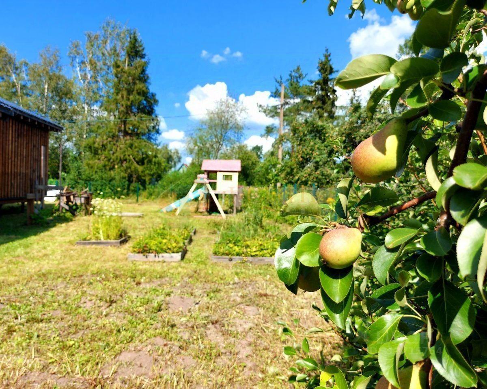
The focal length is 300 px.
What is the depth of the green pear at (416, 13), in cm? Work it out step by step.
Endpoints: (421, 6), (410, 18)
Real size ≈ 3.7 cm
Size in the image = √((421 − 410)² + (18 − 6)²) = 16 px
Distance from the camera = focal length × real size / size in the image = 300 × 3.7 / 16 = 69.4 cm
